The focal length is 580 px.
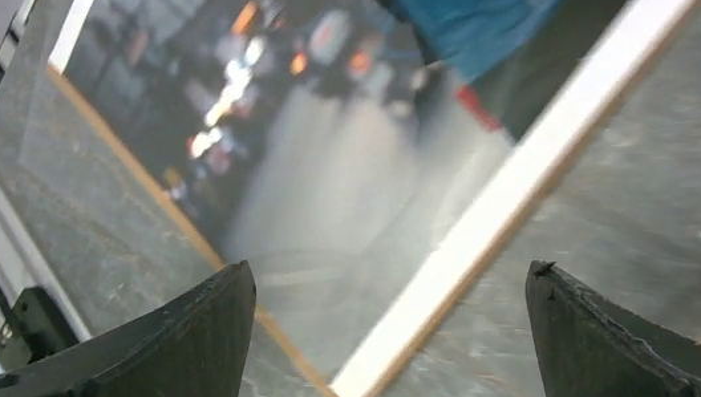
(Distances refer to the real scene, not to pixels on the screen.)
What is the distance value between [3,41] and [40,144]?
11.4cm

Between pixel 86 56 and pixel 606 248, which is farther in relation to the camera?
pixel 86 56

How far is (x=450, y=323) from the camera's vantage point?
24.6cm

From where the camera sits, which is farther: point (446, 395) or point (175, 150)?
point (175, 150)

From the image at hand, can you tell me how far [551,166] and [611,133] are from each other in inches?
0.99

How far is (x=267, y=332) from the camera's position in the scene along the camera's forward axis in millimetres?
301

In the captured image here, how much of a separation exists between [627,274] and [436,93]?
0.106 metres

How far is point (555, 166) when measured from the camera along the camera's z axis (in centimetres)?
21.8

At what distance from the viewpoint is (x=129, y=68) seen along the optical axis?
0.348 metres

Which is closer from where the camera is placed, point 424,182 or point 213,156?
point 424,182

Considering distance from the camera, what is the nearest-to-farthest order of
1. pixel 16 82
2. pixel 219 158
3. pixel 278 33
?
pixel 278 33
pixel 219 158
pixel 16 82

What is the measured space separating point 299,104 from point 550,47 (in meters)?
0.121

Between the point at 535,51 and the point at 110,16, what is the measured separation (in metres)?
0.260

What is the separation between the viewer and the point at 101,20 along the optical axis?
36.1cm

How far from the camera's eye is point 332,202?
0.273m

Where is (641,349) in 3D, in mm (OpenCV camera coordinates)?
(45, 23, 85)

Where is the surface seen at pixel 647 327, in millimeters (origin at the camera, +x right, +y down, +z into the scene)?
(51, 22, 95)

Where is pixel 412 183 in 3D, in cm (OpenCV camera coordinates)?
(2.7, -0.6, 25.0)

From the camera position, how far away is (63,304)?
39.4cm

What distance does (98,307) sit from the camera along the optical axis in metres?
0.375

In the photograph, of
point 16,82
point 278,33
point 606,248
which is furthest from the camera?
point 16,82

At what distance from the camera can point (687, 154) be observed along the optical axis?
19.5cm

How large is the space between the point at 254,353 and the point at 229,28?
0.171m
